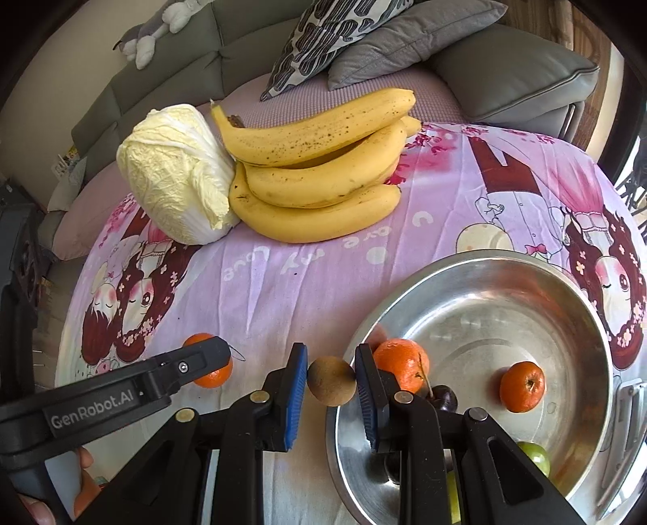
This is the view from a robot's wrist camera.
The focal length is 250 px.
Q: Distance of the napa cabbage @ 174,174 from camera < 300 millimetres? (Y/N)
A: Y
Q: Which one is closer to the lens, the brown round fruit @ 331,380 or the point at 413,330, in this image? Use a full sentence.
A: Looking at the brown round fruit @ 331,380 and the point at 413,330, what sits nearer the lens is the brown round fruit @ 331,380.
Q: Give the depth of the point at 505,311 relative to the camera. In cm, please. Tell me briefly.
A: The depth of the point at 505,311 is 16.5 centimetres.
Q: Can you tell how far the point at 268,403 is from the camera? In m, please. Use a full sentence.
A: Relative to the camera, the point at 268,403 sits at a depth of 0.077 metres.
